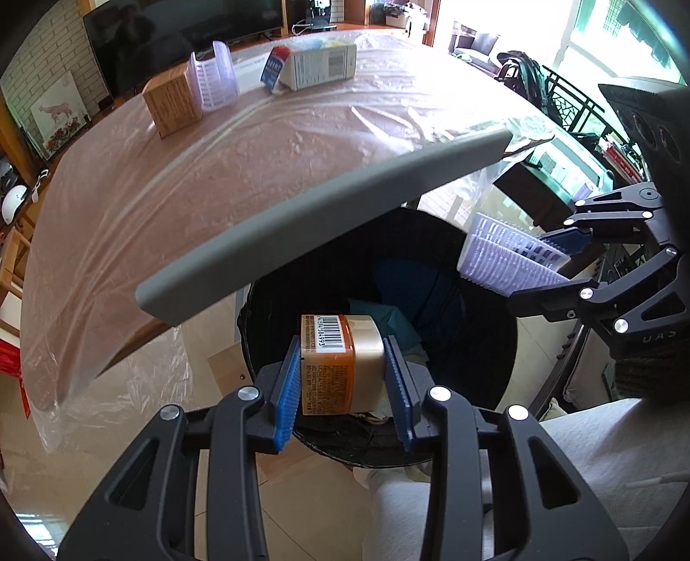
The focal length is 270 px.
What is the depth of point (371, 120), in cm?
18.8
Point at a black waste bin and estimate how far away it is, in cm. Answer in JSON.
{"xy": [470, 339], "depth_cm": 25.9}
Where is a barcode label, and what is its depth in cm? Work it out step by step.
Position in the image: (327, 326)
Opposite edges: (315, 334), (342, 332)
Span in the image = √((342 − 315)² + (334 − 332)²) = 27 px
Physical span ≈ 1.2 cm
Depth = focal length × physical span ÷ span in the image = 270 × 1.2 ÷ 27 = 12.0 cm
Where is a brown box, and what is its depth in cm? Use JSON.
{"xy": [171, 94], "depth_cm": 15.6}
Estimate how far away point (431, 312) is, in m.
0.315
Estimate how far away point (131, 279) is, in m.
0.124
